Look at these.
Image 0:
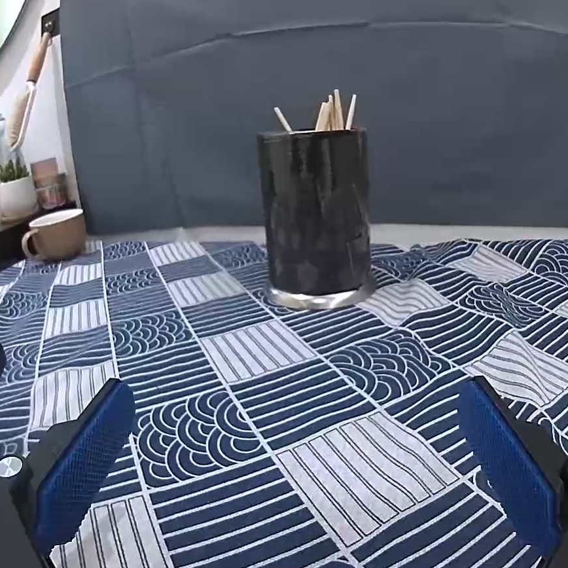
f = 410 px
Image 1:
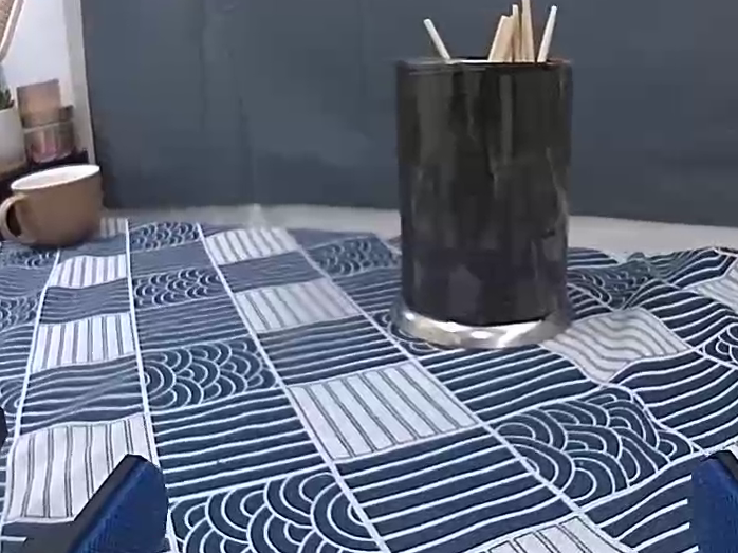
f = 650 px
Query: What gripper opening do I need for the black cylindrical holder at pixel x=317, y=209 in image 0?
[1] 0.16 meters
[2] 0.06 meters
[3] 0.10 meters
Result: 3
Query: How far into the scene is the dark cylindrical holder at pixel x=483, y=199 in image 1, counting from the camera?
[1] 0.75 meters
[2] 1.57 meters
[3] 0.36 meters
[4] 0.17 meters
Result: 3
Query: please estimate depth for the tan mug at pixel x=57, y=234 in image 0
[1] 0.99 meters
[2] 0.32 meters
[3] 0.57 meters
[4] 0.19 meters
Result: 3
